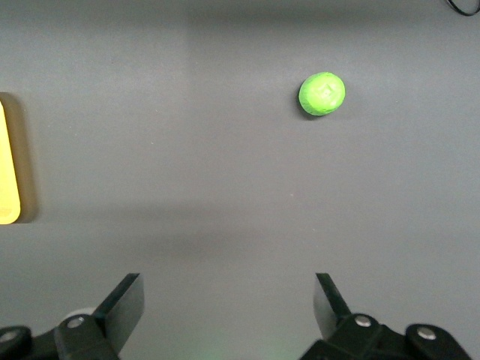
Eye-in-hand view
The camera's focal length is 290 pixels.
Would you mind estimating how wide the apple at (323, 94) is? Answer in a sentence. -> From the image, the width of the apple at (323, 94) is estimated at 3.1 in.
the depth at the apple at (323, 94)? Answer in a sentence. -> The apple at (323, 94) is at a depth of 18.5 in.
